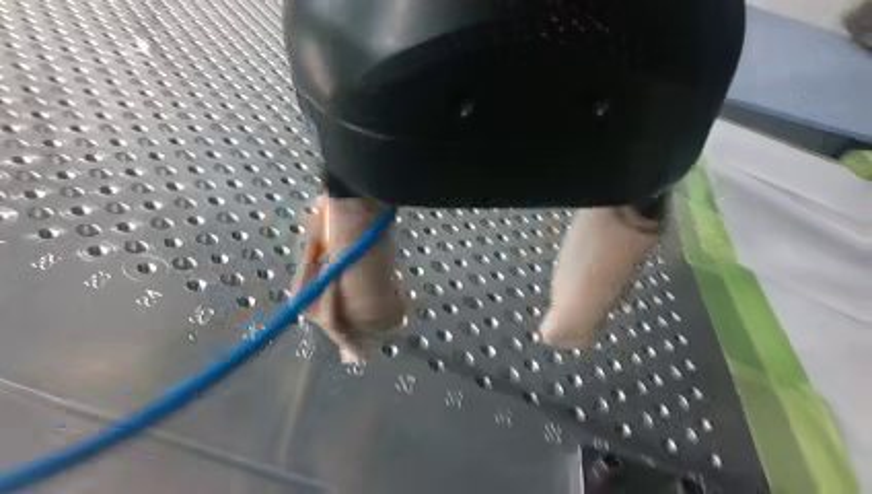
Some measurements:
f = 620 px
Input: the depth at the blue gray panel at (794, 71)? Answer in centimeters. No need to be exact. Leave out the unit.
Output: 92
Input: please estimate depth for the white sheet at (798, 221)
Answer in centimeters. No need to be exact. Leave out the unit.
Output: 56
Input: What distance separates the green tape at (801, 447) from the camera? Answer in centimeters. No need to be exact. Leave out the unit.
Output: 28
